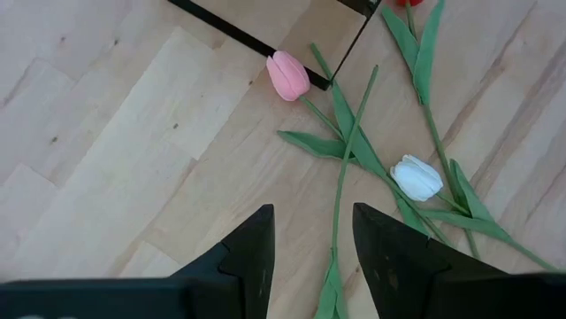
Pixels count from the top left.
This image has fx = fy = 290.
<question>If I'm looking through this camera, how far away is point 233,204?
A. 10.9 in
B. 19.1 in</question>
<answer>A</answer>
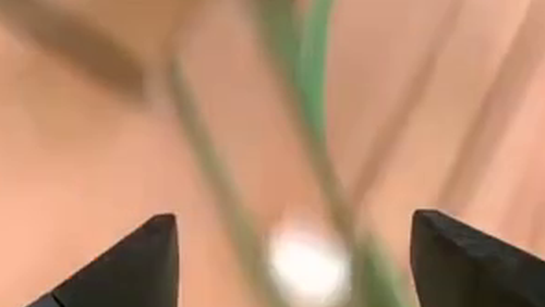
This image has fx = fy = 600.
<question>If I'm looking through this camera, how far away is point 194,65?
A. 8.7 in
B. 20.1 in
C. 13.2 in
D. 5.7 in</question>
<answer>C</answer>
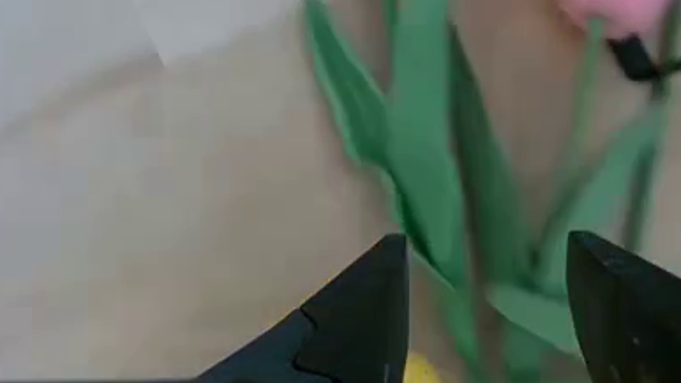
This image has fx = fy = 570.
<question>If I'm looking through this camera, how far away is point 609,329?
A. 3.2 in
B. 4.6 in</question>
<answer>A</answer>
